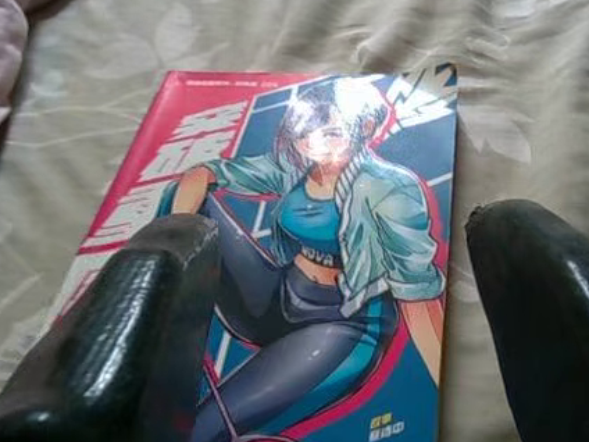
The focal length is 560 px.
Q1. Identify whichever of pixel [482, 241] and the magazine at [302, 353] lies farther from the camera.
(A) the magazine at [302, 353]
(B) pixel [482, 241]
A1. A

Q2. Pixel [578, 217] — depth?
(A) 11 centimeters
(B) 21 centimeters
A2. B

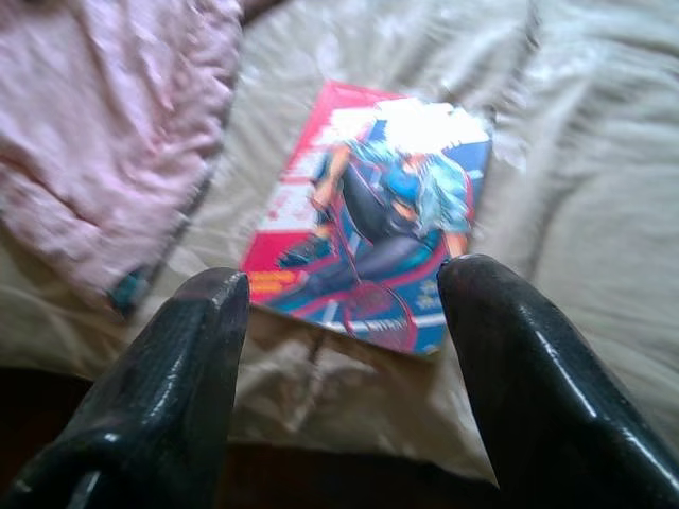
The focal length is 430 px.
Q3. The comic book at [371, 211] — depth?
(A) 51 centimeters
(B) 31 centimeters
(C) 19 centimeters
(D) 12 centimeters
A3. B

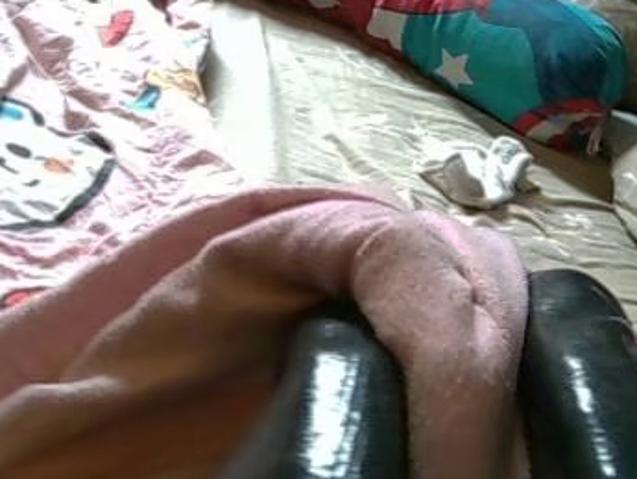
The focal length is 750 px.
Q4. The small white sock at [479, 176] — depth?
(A) 58 centimeters
(B) 91 centimeters
(C) 143 centimeters
(D) 224 centimeters
A4. B

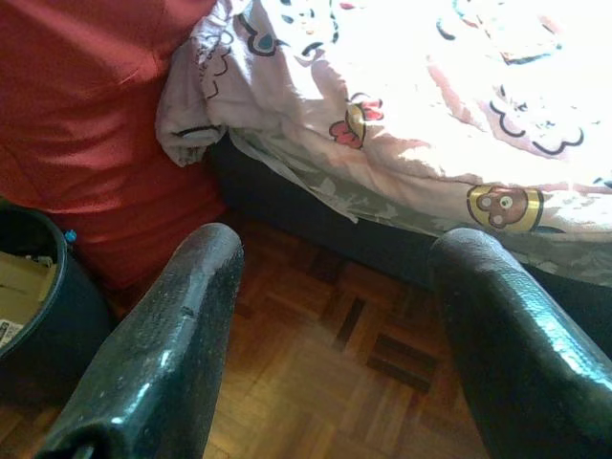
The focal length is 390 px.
Q5. Pixel [242, 135] — depth?
(A) 150 centimeters
(B) 15 centimeters
(C) 32 centimeters
(D) 69 centimeters
A5. D

